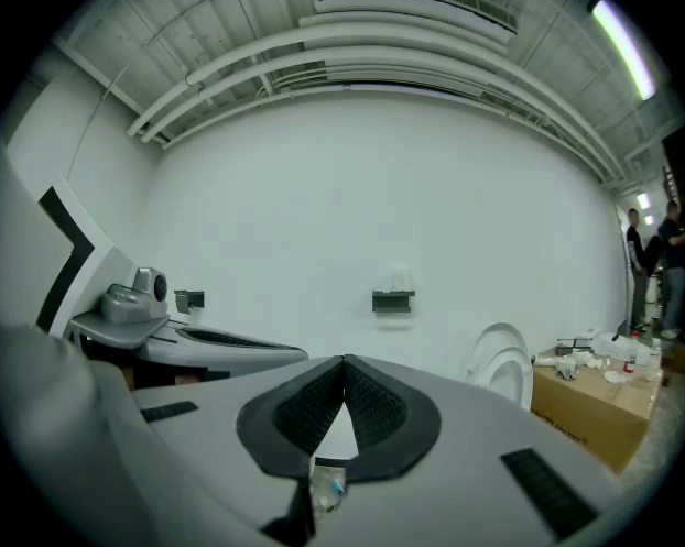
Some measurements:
distance from camera to pixel (308, 337) = 766 millimeters
estimated depth of pixel (465, 197) = 762 millimeters
pixel (383, 204) distance from viewpoint = 785 millimeters
pixel (409, 205) camera depth = 778 millimeters
